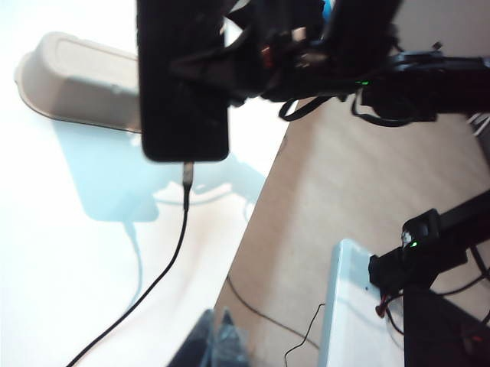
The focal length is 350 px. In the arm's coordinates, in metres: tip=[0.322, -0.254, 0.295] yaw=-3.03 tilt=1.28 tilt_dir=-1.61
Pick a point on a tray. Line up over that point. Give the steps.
Tray: pixel (72, 81)
Going straight down, the gripper lands: below the image
Error right in the image ~ -0.115 m
Error up in the image ~ 0.304 m
Image right, in the arm's axes = (cos(yaw), sin(yaw)) = (cos(-3.03), sin(-3.03)) = (-0.994, -0.111)
Image up, in the arm's axes = (-sin(yaw), cos(yaw)) = (0.111, -0.994)
Move = error right * image right + error up * image up = -0.115 * (-0.994, -0.111) + 0.304 * (0.111, -0.994) = (0.148, -0.289) m
Goal = tip + move = (0.322, -0.254) + (0.148, -0.289) = (0.470, -0.543) m
Distance to move = sqrt(0.148**2 + (-0.289)**2) = 0.325 m
Lined up already (within 0.02 m)? 0.325 >= 0.02, so no
